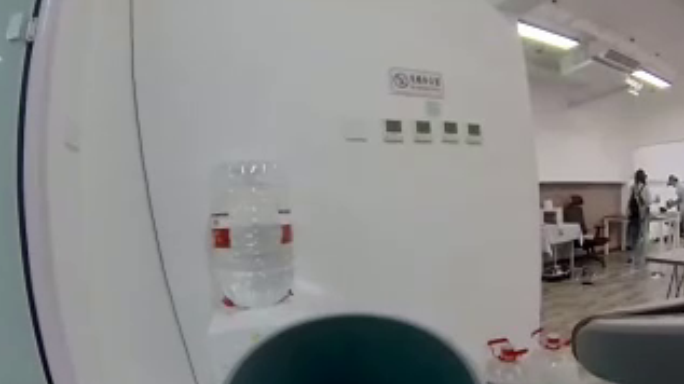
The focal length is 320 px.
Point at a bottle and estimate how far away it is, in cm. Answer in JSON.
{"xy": [251, 223], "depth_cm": 91.0}
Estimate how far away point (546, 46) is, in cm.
363.5
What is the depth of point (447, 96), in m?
1.369
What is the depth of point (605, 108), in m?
4.446
